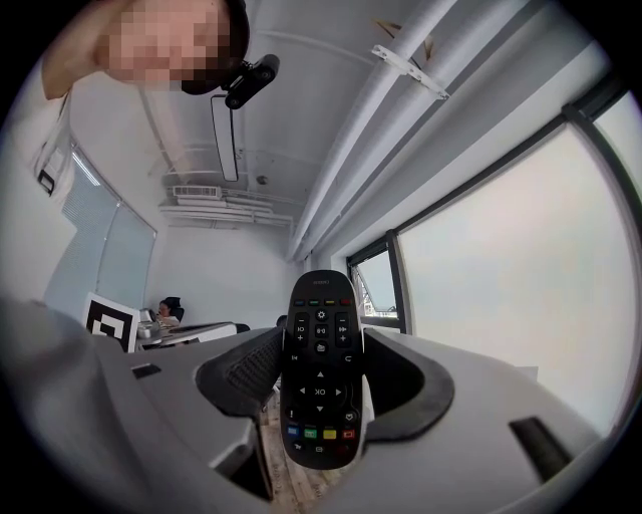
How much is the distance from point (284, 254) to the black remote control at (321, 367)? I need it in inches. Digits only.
120.1
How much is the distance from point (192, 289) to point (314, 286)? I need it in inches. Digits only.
130.0
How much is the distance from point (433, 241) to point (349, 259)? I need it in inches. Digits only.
50.1
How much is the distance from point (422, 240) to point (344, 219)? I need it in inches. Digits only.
33.2
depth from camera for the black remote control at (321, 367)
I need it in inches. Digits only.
3.5
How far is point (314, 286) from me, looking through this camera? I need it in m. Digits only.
0.117
